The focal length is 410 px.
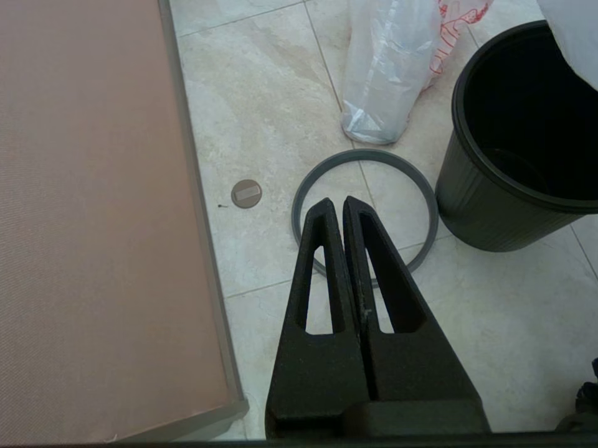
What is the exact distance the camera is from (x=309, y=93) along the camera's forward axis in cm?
90.9

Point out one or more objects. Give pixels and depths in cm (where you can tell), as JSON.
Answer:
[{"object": "loose grey ring", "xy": [427, 198]}, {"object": "bin", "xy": [542, 143], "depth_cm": 71.1}, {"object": "clear-white bag", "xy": [387, 69]}]

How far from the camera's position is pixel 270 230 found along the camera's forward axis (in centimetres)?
78.0

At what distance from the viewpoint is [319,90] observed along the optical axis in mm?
910

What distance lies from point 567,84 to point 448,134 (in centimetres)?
25.2

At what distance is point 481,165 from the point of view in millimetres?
483

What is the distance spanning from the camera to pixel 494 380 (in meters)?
0.656

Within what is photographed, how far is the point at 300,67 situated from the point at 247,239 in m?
0.438

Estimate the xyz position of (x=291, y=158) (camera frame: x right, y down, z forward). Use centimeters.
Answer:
(-1.4, -13.6, 84.5)

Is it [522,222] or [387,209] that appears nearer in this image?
[522,222]

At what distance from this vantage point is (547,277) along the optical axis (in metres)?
0.710

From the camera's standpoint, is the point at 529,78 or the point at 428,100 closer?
the point at 529,78

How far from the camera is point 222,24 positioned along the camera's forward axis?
1015 millimetres

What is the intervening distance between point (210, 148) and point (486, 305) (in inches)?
24.54

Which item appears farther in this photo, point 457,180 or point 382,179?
point 382,179

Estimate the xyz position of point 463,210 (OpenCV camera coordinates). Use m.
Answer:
(0.262, -0.021, 0.638)

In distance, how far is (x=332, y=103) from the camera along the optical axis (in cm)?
89.3

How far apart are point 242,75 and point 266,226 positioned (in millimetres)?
391
